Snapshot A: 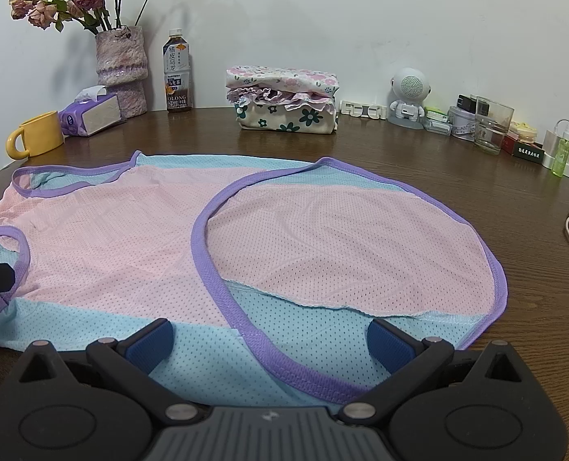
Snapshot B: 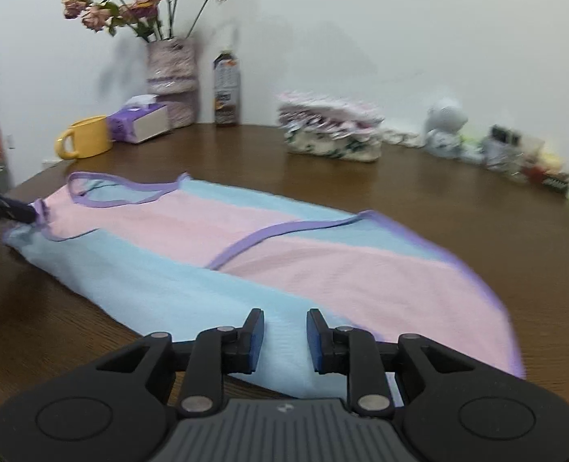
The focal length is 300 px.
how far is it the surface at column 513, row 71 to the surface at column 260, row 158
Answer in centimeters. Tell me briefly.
Roughly 64.9 cm.
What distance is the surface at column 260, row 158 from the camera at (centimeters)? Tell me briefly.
About 49.5 cm from the camera.
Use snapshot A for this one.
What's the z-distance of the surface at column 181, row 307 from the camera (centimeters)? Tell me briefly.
Somewhere near 16.1 cm.
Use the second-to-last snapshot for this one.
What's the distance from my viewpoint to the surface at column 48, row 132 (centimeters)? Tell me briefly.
Maybe 46.4 cm.
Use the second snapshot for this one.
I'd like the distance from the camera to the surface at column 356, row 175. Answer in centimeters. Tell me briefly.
Roughly 44.4 cm from the viewpoint.
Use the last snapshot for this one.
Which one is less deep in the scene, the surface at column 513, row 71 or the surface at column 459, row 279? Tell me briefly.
The surface at column 459, row 279, by the look of it.
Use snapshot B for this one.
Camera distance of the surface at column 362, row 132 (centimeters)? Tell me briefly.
Roughly 45.8 cm from the viewpoint.
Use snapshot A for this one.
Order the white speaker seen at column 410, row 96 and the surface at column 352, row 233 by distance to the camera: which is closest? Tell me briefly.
Closer: the surface at column 352, row 233
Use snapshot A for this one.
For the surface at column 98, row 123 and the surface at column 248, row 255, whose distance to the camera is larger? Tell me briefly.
The surface at column 98, row 123, it's more distant.
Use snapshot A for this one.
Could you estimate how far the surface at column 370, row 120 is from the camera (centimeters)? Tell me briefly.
Maybe 60.3 cm.
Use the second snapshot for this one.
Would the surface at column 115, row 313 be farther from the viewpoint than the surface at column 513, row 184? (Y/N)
N
